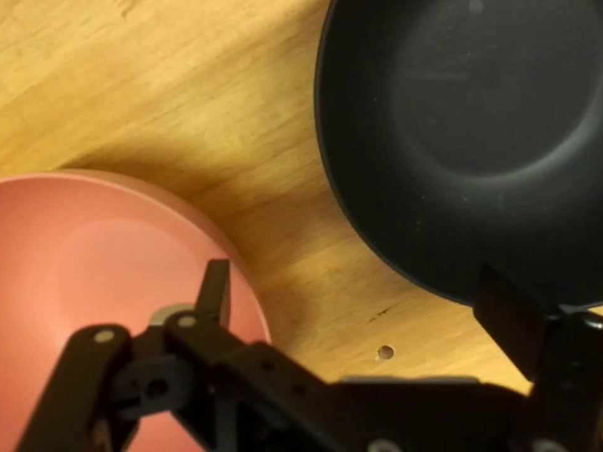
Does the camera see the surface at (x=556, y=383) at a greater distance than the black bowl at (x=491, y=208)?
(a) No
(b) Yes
a

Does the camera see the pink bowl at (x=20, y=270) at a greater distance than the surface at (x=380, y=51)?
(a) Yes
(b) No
a

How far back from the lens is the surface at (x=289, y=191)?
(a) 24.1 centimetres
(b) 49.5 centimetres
a

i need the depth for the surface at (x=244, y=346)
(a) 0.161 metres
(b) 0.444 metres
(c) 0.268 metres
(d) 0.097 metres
d

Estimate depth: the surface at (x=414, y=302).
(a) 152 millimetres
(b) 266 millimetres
b

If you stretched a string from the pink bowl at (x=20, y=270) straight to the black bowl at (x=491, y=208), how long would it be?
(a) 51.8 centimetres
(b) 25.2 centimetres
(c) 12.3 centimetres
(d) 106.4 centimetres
b

